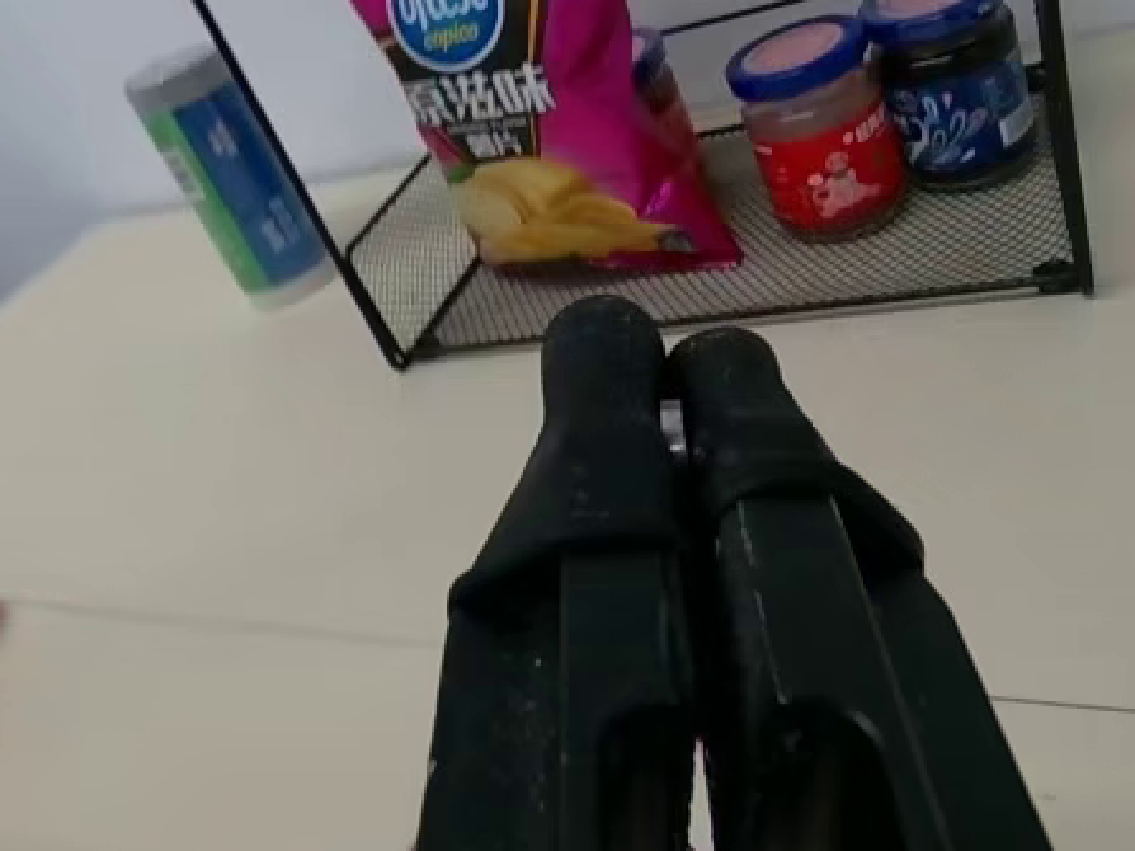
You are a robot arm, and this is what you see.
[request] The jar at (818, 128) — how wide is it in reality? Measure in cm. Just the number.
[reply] 5.6
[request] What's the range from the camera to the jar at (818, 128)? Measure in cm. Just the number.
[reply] 40.4
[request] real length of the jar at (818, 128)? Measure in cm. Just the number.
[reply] 9.3
